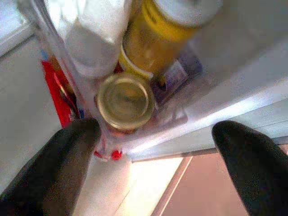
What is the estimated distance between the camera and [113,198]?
658mm

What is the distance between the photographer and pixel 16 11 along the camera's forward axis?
24.60 inches

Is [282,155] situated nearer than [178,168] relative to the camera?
Yes

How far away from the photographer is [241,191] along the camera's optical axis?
7.9cm

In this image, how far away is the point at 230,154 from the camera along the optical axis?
0.085 metres

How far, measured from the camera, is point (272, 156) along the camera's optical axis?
0.068m

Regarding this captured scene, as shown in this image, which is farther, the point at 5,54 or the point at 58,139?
the point at 5,54

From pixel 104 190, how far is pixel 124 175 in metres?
0.087

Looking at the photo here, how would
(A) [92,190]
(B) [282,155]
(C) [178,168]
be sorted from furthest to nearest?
(C) [178,168], (A) [92,190], (B) [282,155]

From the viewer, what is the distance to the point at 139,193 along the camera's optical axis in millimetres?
695

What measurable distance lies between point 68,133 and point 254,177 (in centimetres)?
7.7

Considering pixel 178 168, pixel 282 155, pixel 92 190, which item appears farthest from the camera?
pixel 178 168

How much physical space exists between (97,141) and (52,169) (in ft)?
0.150

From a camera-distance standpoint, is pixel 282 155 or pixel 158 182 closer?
pixel 282 155

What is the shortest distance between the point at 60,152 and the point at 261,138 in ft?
0.266

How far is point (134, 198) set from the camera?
2.251 ft

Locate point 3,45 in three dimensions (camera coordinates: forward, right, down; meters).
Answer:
(0.619, -0.481, -0.201)

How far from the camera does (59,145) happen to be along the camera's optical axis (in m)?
0.069

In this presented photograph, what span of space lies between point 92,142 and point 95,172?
0.624 meters

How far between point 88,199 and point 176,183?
359 millimetres

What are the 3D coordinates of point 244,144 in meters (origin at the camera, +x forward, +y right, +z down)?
(0.078, 0.043, 0.017)

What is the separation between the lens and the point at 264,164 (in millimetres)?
67

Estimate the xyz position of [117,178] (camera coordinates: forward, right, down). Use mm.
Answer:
(676, -99, 275)
